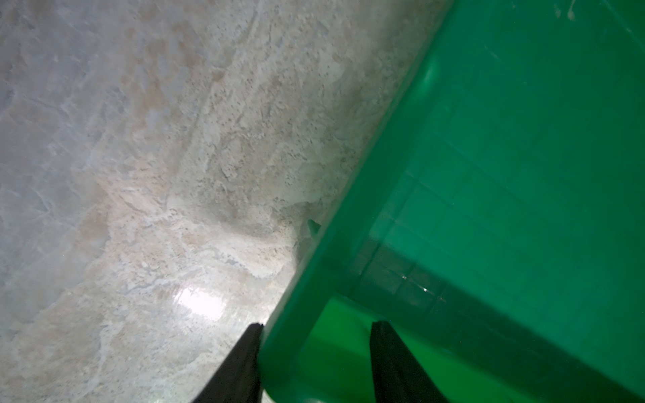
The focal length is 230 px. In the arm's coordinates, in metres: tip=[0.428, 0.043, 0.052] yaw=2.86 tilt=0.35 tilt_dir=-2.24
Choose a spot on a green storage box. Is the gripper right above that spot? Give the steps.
Green storage box: pixel (480, 241)
Spot straight below the gripper: (310, 284)
Offset right in the image ≈ 0.107 m
Offset up in the image ≈ 0.019 m
Image right, in the arm's axes = (cos(yaw), sin(yaw)) = (cos(2.86), sin(2.86)) = (-0.961, 0.278)
Image up, in the arm's axes = (-sin(yaw), cos(yaw)) = (-0.278, -0.961)
Move = offset right × image right + offset up × image up = 0.107 × (-0.961, 0.278) + 0.019 × (-0.278, -0.961) = (-0.108, 0.011) m
Goal = tip + move = (0.428, 0.043) + (-0.108, 0.011) = (0.320, 0.054) m
Distance to move = √((-0.108)² + 0.011²) = 0.109 m
Lined up (within 0.02 m)? 0.109 ≥ 0.02, so no
